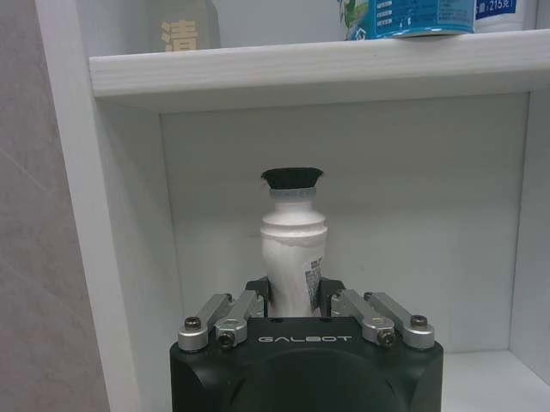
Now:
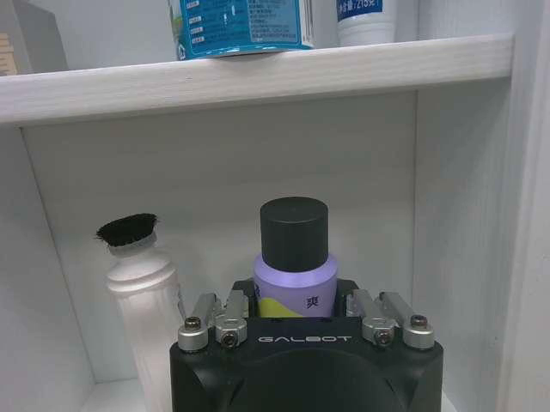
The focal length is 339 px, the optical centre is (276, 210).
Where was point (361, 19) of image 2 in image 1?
[495, 19]
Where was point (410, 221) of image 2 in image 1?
[513, 221]
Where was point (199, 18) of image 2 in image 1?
[390, 2]
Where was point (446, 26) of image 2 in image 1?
out of view
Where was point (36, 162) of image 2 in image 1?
[166, 148]
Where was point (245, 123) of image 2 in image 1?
[361, 119]
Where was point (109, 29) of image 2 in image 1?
[250, 29]
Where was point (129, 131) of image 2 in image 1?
[253, 123]
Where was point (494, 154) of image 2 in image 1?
out of view
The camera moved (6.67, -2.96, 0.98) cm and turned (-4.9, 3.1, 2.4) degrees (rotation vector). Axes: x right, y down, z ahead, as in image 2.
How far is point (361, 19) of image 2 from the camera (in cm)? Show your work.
In image 1: (495, 19)
Lens distortion: small
With the camera's turn undone = (495, 19) rotated by (4.9, -3.1, -2.4) degrees = (472, -23)
Parallax in x = 472 - 361 = 111 px
Pixels from centre = 472 - 276 = 196 px
Depth = (focal length × move right - pixels from centre × move ahead) / parallax = (339 × 6.67 - 196 × 0.98) / 111 = (2261.13 - 192.08) / 111 = 2069.05 / 111 = 18.6 cm
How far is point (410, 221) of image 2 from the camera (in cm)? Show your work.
In image 1: (513, 221)
Lens distortion: small
With the camera's turn undone = (513, 221) rotated by (4.9, -3.1, -2.4) degrees = (487, 183)
Parallax in x = 487 - 410 = 77 px
Pixels from centre = 487 - 276 = 211 px
Depth = (focal length × move right - pixels from centre × move ahead) / parallax = (339 × 6.67 - 211 × 0.98) / 77 = (2261.13 - 206.78) / 77 = 2054.35 / 77 = 26.7 cm
